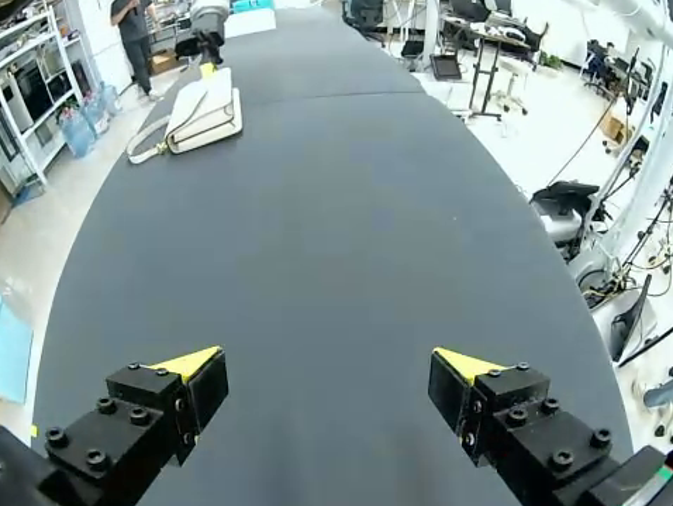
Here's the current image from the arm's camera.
What's the depth of the bag at (203, 113) in this frame? Report lengths in mm. Digits only.
=> 444
Need the farther of the point at (516, 319) and the point at (423, 233) from the camera.
=> point at (423, 233)
What depth would a depth sensor at the camera report for the point at (455, 264)? Report lengths in mm. Digits only.
=> 307
Is the point at (306, 258) nearer than 760 mm to the camera or not? Return a boolean.
=> True
Which is at less depth: the point at (492, 224) or the point at (373, 33)?
=> point at (492, 224)
i need the depth for the point at (107, 131)
Report lengths in mm. Digits only.
=> 2472
Now find how far the bag at (203, 113) is from the point at (107, 131). Report lengths in mm. Digits only.
=> 3343
Calculate the distance from the point at (373, 33) to the point at (306, 258). Report lengths in mm. Digits only.
=> 5040
